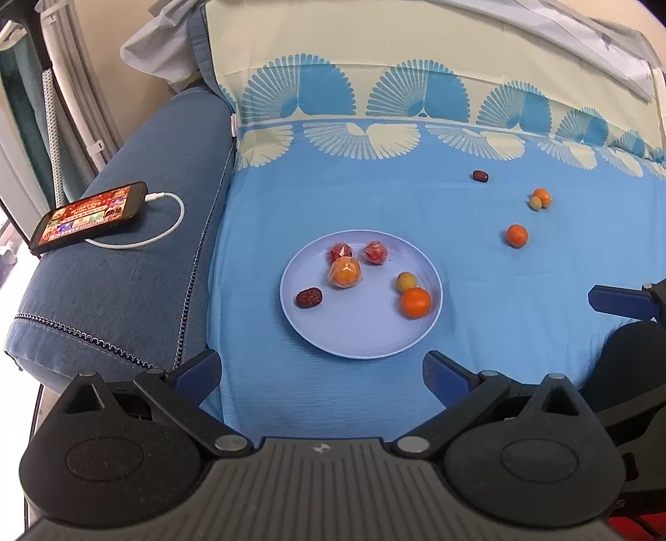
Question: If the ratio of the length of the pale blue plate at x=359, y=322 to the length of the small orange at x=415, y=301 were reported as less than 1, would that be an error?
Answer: yes

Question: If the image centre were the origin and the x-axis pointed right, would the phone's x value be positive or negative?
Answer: negative

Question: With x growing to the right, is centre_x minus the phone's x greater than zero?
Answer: yes

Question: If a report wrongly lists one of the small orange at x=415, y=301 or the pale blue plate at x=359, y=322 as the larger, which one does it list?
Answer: the small orange

